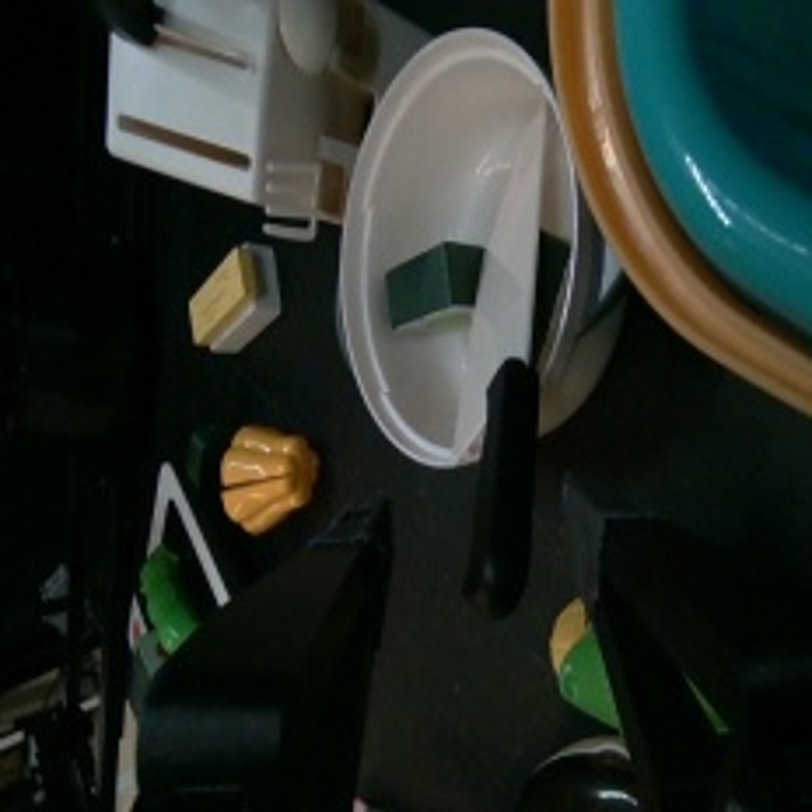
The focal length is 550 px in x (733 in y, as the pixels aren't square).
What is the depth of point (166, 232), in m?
0.49
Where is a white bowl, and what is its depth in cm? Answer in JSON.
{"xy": [435, 155], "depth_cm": 21.9}
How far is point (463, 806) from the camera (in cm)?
27.4
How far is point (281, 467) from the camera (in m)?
0.33
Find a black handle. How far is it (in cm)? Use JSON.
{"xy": [505, 491], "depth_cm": 13.4}
